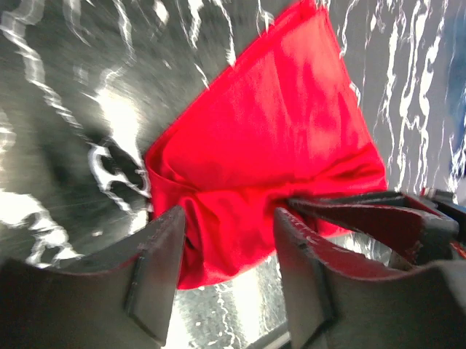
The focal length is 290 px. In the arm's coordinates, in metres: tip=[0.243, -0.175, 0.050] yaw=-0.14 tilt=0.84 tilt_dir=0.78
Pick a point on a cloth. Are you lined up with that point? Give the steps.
Cloth: at (275, 132)
Where the gripper would land if lowered vertically: (200, 197)
Offset right in the image: about 0.063 m
Offset up in the image: about 0.038 m
Image right, in the arm's axes = (cos(yaw), sin(yaw)) = (cos(-0.14), sin(-0.14)) = (0.990, -0.140)
Image up, in the arm's axes = (-sin(yaw), cos(yaw)) = (0.140, 0.990)
Move = offset right * image right + offset up * image up = 0.063 * (0.990, -0.140) + 0.038 * (0.140, 0.990) = (0.068, 0.029) m
New position = tip + move = (0.243, -0.175) + (0.068, 0.029) = (0.311, -0.146) m
Distance to move = sqrt(0.068^2 + 0.029^2) = 0.074 m
Lined up (within 0.02 m)? 0.074 >= 0.02, so no
